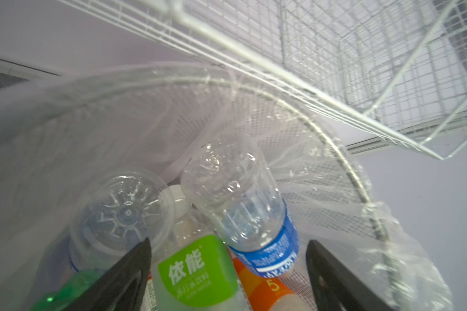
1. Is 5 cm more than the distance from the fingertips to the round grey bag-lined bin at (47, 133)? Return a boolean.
false
